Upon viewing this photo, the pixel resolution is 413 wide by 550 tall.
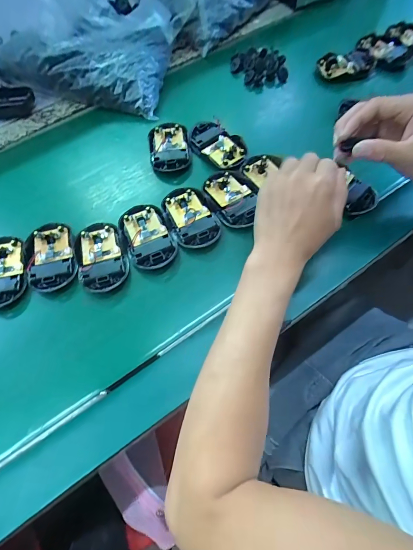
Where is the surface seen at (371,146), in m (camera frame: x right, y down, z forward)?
(0.163, -0.127, 0.307)

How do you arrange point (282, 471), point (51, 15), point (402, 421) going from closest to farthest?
point (402, 421) < point (282, 471) < point (51, 15)

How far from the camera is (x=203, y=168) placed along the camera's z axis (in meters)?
0.436

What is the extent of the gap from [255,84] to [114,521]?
71.7 centimetres

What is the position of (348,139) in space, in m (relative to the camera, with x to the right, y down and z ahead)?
(0.148, -0.141, 0.324)

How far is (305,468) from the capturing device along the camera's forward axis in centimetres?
41.3

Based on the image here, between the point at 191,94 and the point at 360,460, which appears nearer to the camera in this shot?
the point at 360,460

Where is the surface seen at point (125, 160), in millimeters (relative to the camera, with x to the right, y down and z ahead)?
(-119, -168, 454)

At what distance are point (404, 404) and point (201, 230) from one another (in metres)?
0.309

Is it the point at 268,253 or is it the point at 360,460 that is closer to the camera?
the point at 268,253

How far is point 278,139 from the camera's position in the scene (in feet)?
2.046

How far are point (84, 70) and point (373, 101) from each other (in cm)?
42.0

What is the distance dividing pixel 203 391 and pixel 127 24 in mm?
533

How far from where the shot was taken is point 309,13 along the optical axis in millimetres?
641

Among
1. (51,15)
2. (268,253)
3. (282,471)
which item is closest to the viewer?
(268,253)

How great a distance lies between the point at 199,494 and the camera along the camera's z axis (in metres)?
0.223

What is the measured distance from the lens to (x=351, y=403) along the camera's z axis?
1.350ft

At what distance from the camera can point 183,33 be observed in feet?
1.804

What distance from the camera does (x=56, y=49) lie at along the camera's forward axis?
0.463 meters

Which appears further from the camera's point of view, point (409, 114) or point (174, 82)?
point (174, 82)

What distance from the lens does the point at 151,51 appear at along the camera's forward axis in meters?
0.500

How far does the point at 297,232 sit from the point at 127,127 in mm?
344

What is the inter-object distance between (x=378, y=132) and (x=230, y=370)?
298 mm
